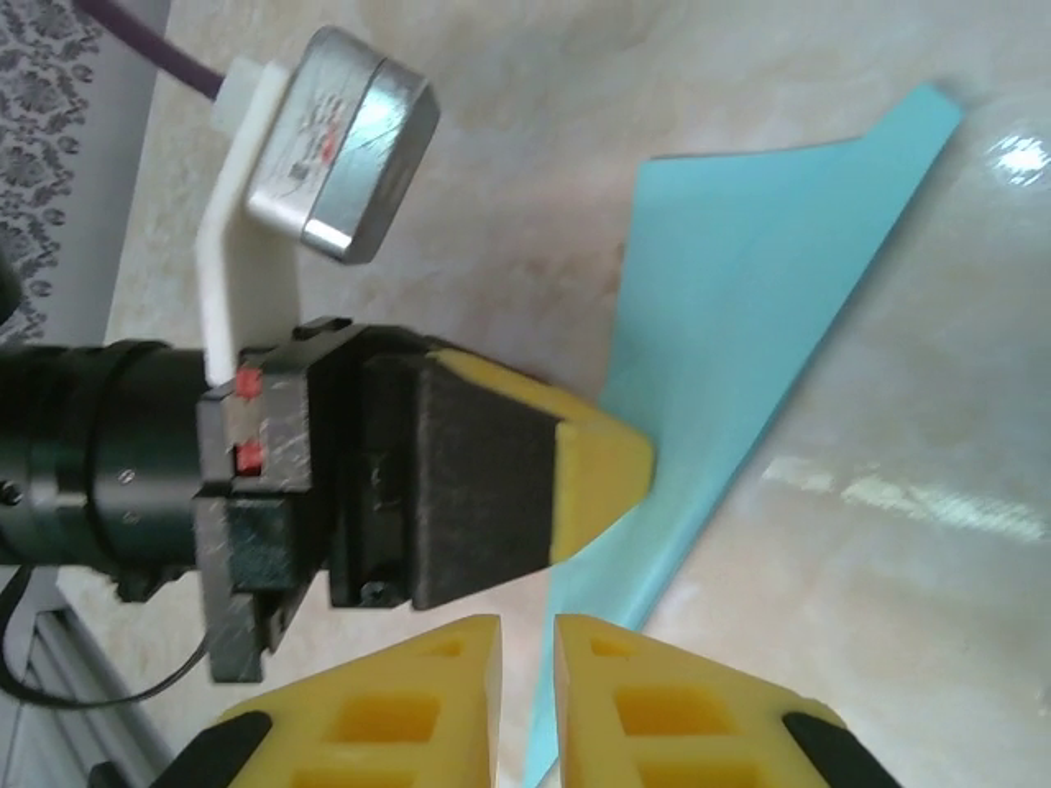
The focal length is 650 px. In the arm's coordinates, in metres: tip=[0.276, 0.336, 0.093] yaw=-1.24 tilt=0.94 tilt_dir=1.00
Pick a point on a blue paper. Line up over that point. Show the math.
Blue paper: at (749, 247)
Where the gripper would land: (754, 606)
Error right in the picture ≈ 0.009 m
Error up in the picture ≈ 0.091 m
Picture right, in the arm's axes = (cos(yaw), sin(yaw)) = (cos(-1.24), sin(-1.24)) = (0.325, -0.946)
Picture up, in the arm's axes = (-sin(yaw), cos(yaw)) = (0.946, 0.325)
Move = error right × picture right + error up × picture up = 0.009 × (0.325, -0.946) + 0.091 × (0.946, 0.325) = (0.089, 0.021) m
New position = tip + move = (0.276, 0.336) + (0.089, 0.021) = (0.365, 0.357) m
Distance to move = √(0.089² + 0.021²) = 0.091 m
Lined up before moving (within 0.02 m)? 0.091 ≥ 0.02, so no
